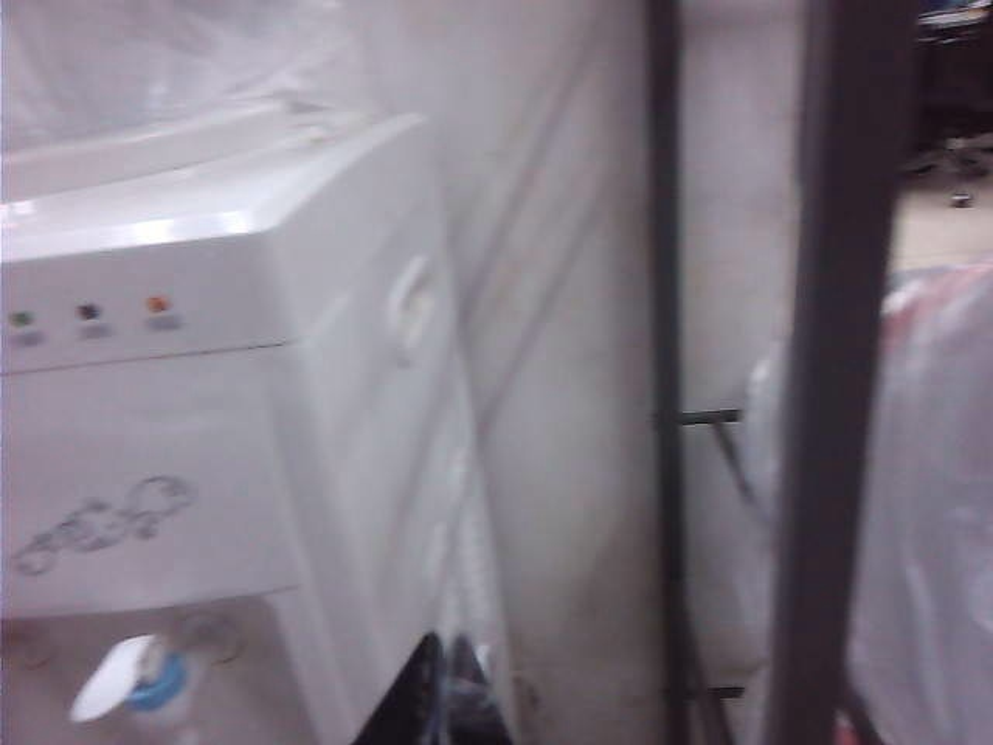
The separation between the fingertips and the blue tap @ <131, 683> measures 223 mm.
